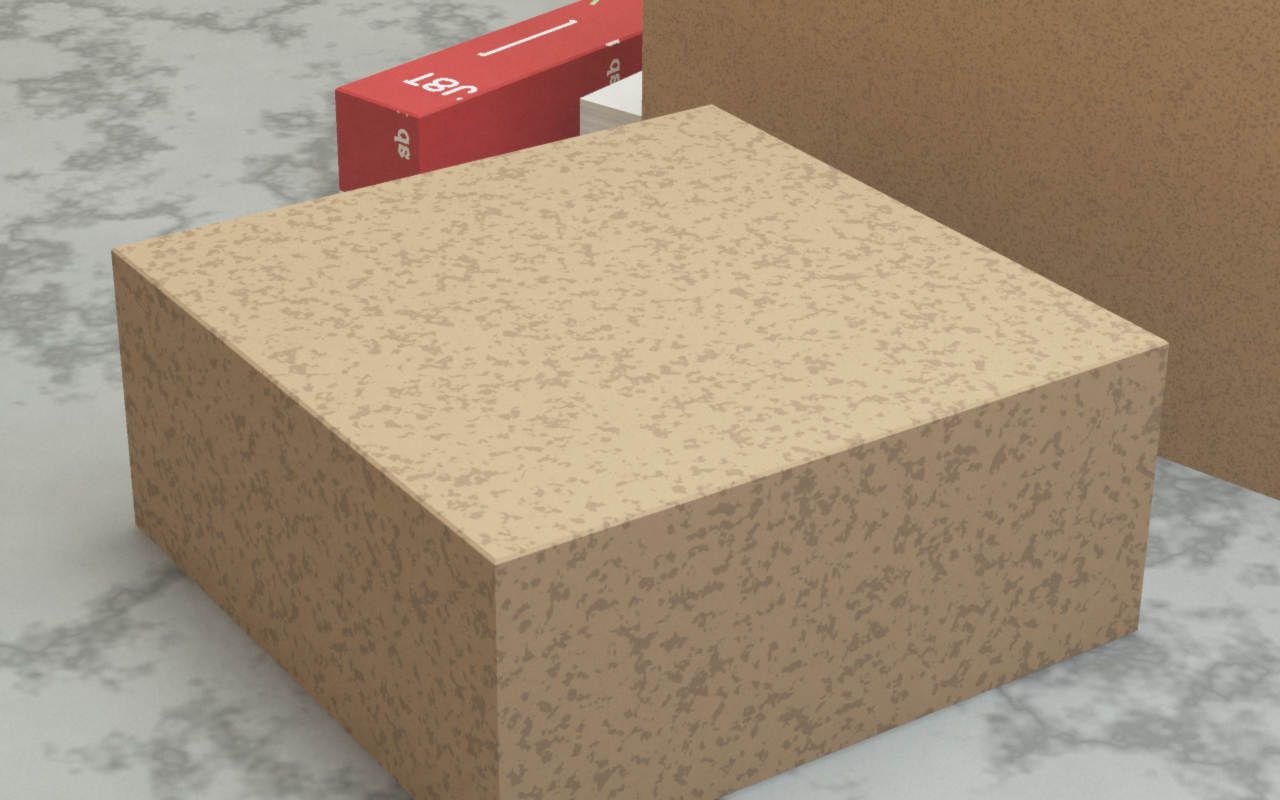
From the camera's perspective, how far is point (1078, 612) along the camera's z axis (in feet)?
2.201

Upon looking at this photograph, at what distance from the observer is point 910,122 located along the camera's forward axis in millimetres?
791

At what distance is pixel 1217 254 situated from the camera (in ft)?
2.415

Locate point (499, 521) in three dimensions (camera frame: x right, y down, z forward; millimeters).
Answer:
(-30, 26, 569)

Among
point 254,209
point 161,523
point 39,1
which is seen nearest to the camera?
point 161,523

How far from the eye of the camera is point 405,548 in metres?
0.589

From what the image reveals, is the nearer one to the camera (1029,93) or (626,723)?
(626,723)

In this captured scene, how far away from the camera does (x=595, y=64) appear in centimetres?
95.0

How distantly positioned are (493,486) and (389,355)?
0.070m

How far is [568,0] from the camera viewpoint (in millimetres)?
1127

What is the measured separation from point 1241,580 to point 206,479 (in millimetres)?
272

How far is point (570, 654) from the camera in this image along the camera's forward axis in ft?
1.892

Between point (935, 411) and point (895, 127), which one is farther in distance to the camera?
point (895, 127)

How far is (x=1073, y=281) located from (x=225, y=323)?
0.255 m

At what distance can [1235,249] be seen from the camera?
0.732 m

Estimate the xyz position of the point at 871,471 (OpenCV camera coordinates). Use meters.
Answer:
(0.052, 0.016, 0.608)

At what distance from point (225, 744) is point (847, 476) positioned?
0.536 feet
